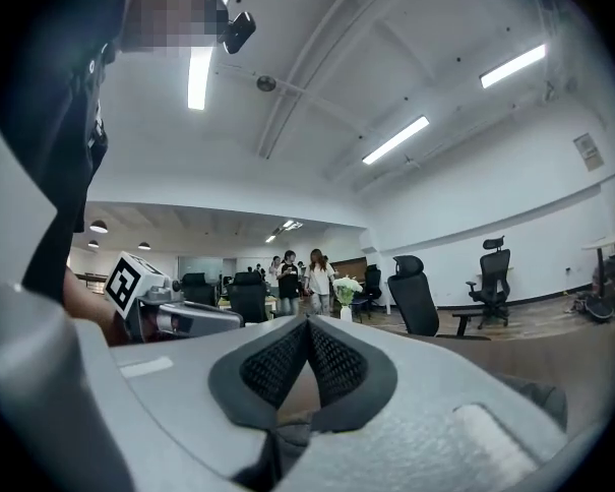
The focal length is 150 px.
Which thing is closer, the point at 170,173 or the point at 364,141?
the point at 170,173

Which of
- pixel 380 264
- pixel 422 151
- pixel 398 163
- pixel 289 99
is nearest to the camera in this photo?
pixel 289 99

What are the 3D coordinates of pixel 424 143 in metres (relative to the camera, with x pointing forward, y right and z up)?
(2.272, 2.354, 2.032)

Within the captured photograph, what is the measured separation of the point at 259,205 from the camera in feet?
8.39

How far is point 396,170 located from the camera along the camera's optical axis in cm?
296.6

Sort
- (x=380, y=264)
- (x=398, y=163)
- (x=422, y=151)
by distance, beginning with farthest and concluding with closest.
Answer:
(x=380, y=264), (x=398, y=163), (x=422, y=151)

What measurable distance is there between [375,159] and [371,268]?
2684 millimetres

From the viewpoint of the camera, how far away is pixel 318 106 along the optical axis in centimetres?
177.9

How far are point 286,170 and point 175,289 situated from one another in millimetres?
3271

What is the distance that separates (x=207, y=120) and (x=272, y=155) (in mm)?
1346

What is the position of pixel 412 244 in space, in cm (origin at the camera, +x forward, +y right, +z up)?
(303.2, 232.6, 1.8)

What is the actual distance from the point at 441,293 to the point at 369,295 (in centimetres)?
164.1

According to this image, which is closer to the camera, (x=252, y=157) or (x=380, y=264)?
(x=252, y=157)

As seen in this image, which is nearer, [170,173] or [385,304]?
[170,173]

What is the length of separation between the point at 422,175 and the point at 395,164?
651 millimetres

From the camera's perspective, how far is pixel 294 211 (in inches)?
113.76

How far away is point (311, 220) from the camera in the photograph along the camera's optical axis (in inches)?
120.94

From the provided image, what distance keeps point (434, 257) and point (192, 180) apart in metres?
4.69

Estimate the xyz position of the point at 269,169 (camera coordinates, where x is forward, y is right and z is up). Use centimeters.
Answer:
(279.7, -74.8, 151.7)

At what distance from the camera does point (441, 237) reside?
2.48 meters

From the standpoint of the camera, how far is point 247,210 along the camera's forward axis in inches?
95.38

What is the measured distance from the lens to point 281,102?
67.03 inches

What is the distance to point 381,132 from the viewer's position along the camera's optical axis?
7.600ft
